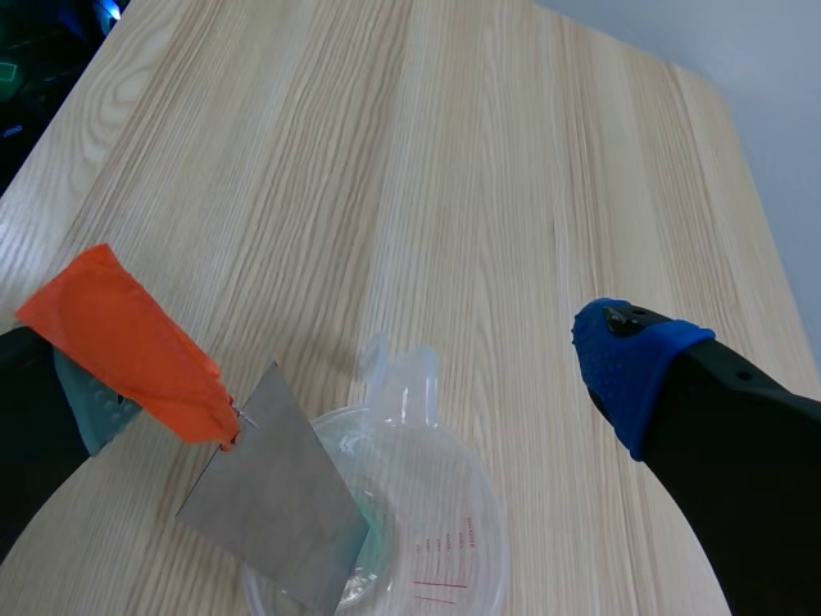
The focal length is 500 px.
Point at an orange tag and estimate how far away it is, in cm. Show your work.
Pixel: (95, 313)
Opposite edges: (110, 387), (177, 326)
Size in pixels = sqrt((177 - 110)**2 + (387 - 326)**2) = 91 px
Physical size ~ 1.4 cm
Depth = focal length * physical size / size in pixels = 500 * 1.4 / 91 = 7.7 cm
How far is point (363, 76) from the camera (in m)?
0.405
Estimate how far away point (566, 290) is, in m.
0.372
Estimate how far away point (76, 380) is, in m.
0.086
